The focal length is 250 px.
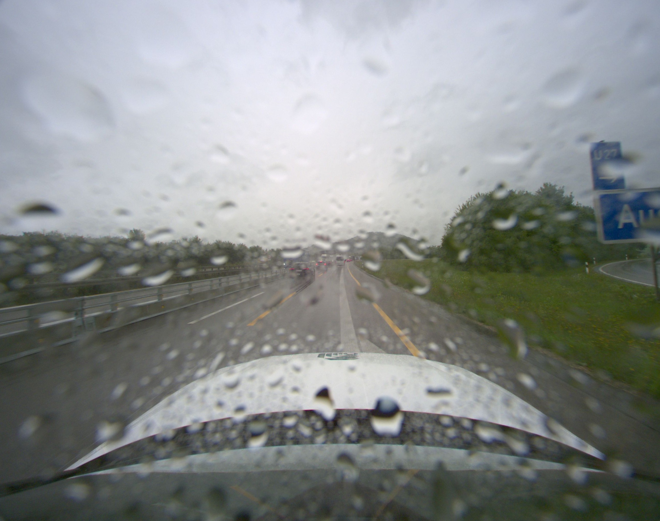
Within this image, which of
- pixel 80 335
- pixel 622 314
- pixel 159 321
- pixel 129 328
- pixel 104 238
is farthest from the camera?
pixel 104 238

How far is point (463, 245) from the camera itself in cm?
3171

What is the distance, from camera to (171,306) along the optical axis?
7613 millimetres

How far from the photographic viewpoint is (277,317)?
263 inches

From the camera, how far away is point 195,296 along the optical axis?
899cm

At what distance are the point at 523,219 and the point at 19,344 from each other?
938 centimetres

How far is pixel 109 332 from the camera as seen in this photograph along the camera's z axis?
5.54 m

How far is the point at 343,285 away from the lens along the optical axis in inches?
574

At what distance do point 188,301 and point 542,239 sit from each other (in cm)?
1139

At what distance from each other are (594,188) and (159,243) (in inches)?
2645

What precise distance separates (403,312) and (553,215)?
13.0 ft

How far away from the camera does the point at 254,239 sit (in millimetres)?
47077

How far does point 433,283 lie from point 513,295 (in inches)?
234

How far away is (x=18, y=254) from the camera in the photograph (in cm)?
3000

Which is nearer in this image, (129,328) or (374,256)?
(129,328)

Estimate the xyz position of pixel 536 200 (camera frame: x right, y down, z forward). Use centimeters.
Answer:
(410, -117, 501)

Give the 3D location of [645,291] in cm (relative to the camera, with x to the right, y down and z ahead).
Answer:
(1222, 126, 972)

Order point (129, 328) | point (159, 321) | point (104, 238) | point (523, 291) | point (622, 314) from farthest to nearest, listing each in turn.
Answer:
1. point (104, 238)
2. point (523, 291)
3. point (622, 314)
4. point (159, 321)
5. point (129, 328)

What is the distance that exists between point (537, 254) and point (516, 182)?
1539mm

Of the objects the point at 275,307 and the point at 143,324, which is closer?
the point at 143,324

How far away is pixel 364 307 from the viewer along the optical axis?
7679 millimetres

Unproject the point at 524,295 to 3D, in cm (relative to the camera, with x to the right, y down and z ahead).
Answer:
(812, 155, 1058)

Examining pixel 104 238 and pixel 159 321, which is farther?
pixel 104 238
